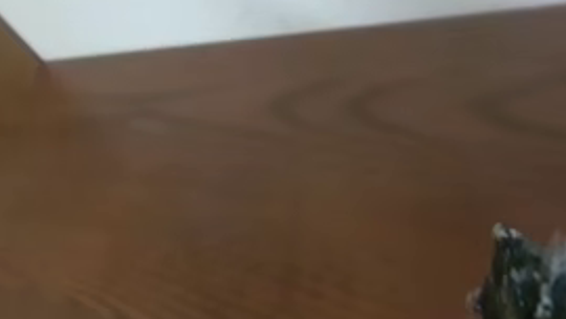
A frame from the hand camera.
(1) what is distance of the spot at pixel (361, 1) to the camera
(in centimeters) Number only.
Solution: 68.6
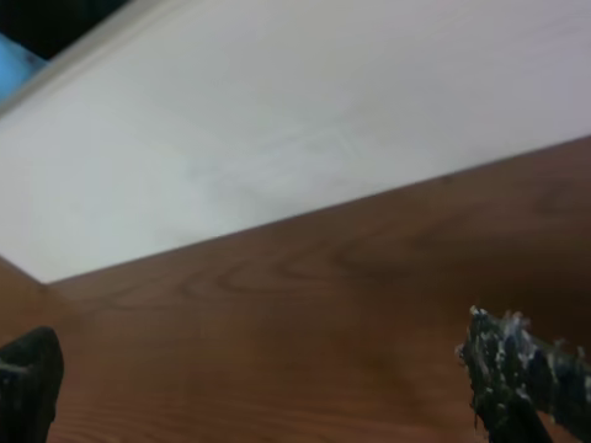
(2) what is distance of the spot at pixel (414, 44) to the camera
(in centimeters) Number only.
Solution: 45.4
